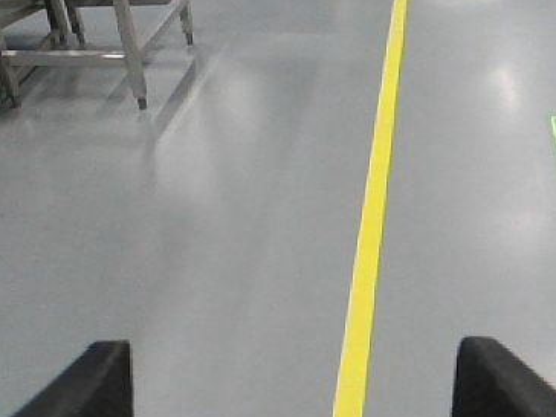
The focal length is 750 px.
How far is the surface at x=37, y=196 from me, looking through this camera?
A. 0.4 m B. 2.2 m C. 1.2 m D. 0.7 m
B
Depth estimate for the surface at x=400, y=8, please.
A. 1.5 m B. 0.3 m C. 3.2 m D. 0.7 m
C
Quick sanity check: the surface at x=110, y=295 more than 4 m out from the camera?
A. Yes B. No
B
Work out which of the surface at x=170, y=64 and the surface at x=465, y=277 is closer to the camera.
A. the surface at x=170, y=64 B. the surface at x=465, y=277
B
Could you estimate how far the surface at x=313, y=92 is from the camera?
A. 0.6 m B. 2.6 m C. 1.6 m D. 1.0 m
B
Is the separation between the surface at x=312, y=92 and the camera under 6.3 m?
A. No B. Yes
B
